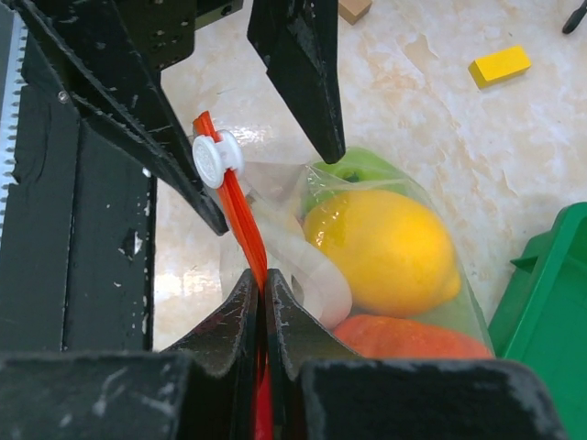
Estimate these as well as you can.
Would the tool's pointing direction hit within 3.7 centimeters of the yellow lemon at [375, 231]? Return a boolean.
false
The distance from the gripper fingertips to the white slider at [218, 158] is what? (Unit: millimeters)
roughly 54 millimeters
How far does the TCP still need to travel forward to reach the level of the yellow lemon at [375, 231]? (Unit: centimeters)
The yellow lemon at [375, 231] is 3.8 centimeters ahead.
